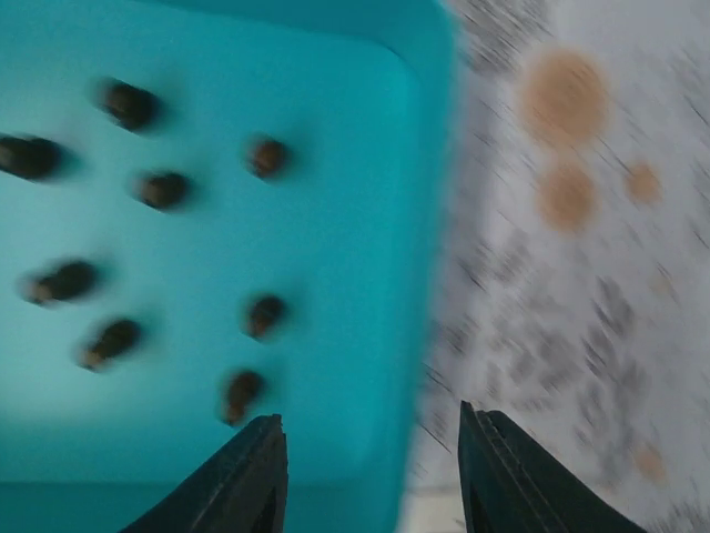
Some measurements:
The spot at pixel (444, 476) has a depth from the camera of 21.3 cm.
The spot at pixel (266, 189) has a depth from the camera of 18.7 cm.
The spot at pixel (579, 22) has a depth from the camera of 19.8 cm.
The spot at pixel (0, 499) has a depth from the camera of 17.8 cm.
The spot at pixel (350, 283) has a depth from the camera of 19.6 cm.
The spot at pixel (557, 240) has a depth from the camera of 20.8 cm.
